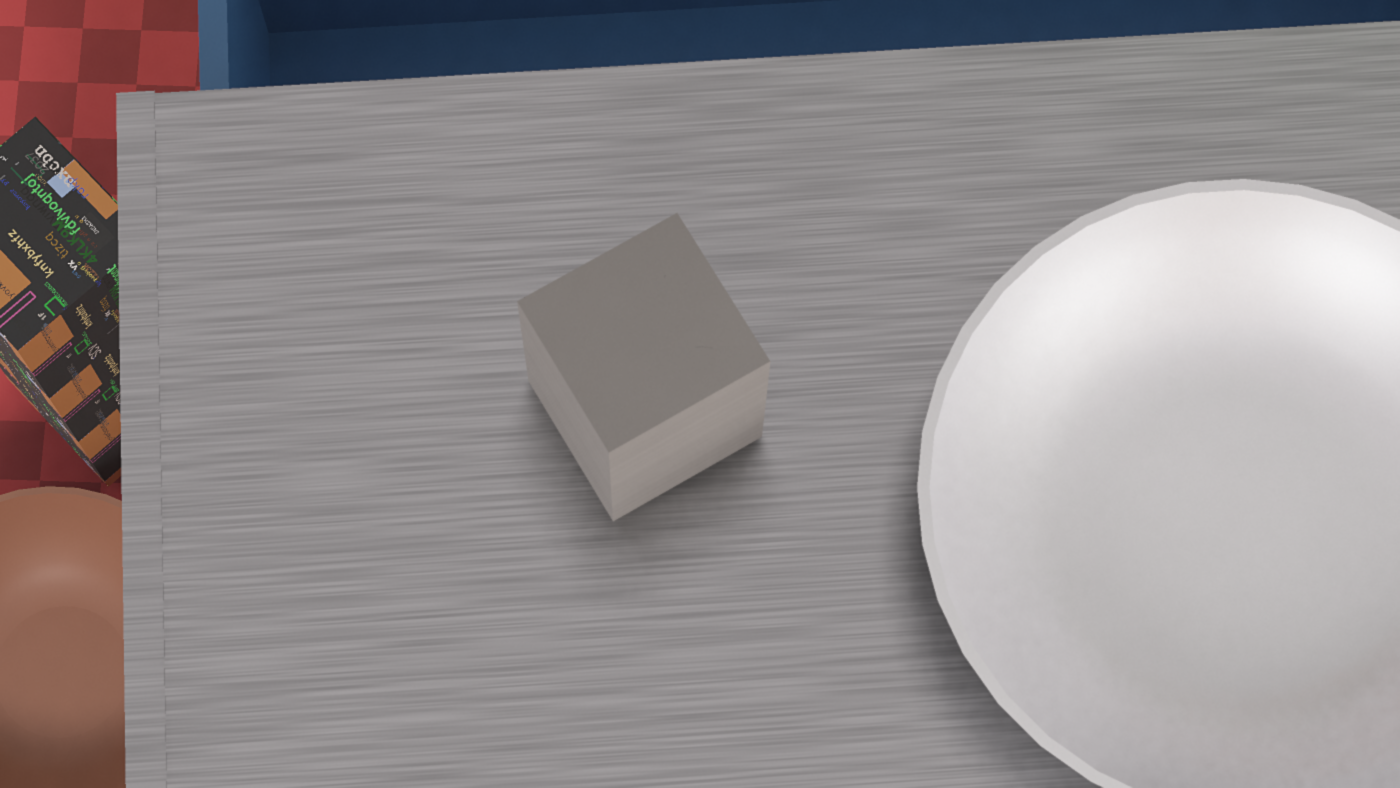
[request] am i right that the box at x=61, y=294 is further from camera than the bowl at x=1183, y=490
[reply] yes
[request] am i right that the surface at x=955, y=668 is further from camera than the surface at x=709, y=10
[reply] no
[request] am i right that the surface at x=121, y=631 is further from camera than the block at x=645, y=366
[reply] yes
[request] am i right that the surface at x=158, y=702 is further from camera than the surface at x=1118, y=29
[reply] no
[request] am i right that the surface at x=791, y=307 is further from camera than the surface at x=85, y=753
[reply] no
[request] Distance of the bowl at x=1183, y=490 relative to the surface at x=158, y=702? Answer in centimetres. Tell me briefly.
[reply] ~26.3 centimeters
[request] How far would I have to move to get from the box at x=61, y=294 to the block at x=645, y=366 in a straight line? Answer in centimetres. Answer in a sentence.
[reply] My estimate is 52.2 centimeters.
